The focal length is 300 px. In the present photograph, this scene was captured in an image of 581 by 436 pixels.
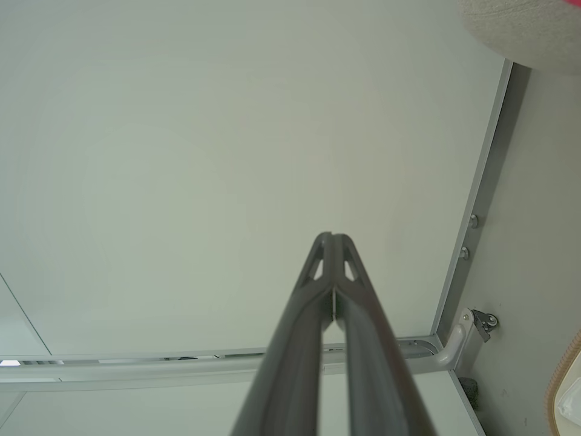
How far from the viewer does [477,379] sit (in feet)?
2.492

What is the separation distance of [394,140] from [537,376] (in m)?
0.575

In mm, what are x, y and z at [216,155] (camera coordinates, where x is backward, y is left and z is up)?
(-625, 150, 128)

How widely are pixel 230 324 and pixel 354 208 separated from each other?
475 mm

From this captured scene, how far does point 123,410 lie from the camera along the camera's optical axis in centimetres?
76.8

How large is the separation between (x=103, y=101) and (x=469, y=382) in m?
1.096

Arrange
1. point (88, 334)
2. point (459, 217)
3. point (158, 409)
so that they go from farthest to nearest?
point (88, 334) → point (158, 409) → point (459, 217)

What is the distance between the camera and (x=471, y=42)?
51.6 centimetres

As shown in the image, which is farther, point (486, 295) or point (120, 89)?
point (486, 295)

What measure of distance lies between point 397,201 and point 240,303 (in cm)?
48.7

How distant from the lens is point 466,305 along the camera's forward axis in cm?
81.5

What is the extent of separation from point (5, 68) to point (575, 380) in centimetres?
101.4

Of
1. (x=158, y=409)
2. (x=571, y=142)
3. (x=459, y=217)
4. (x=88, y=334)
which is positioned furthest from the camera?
(x=88, y=334)

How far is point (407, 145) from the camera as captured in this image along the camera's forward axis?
614 millimetres

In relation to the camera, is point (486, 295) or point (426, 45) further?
point (486, 295)

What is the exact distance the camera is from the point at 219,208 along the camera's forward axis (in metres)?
0.682

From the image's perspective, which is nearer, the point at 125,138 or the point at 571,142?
the point at 571,142

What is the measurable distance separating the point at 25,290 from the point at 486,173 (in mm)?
1201

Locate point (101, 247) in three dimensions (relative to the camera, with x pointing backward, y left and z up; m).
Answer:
(-0.724, 0.433, -0.069)

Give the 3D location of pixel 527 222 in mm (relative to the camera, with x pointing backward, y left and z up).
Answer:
(-572, -501, -10)

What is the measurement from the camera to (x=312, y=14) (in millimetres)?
511

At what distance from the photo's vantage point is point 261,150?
622mm

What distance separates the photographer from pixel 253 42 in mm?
532
